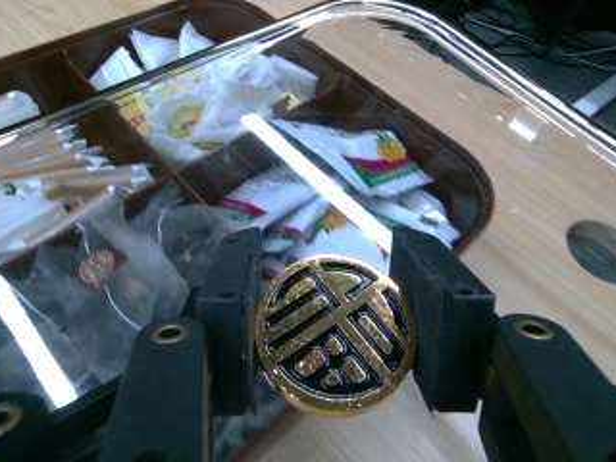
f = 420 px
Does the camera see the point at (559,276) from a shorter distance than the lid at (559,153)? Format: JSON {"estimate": true}
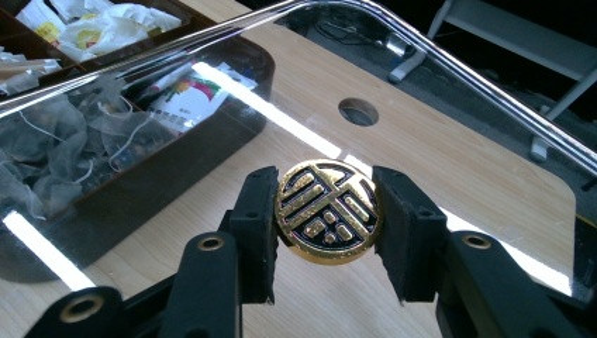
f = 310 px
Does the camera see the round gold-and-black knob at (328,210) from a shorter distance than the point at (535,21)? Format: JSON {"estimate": true}
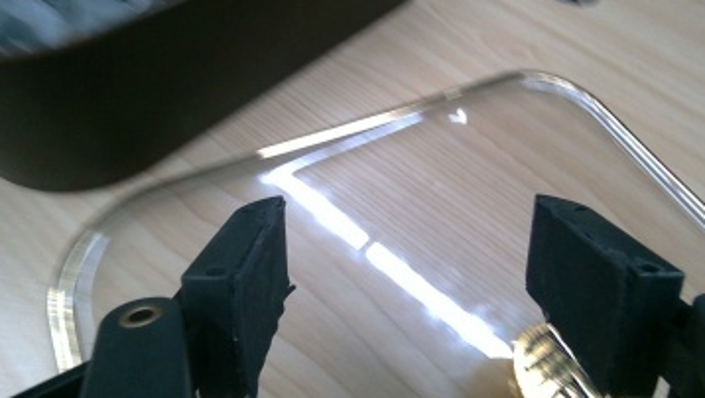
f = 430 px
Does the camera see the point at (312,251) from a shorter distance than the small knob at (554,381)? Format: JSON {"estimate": false}
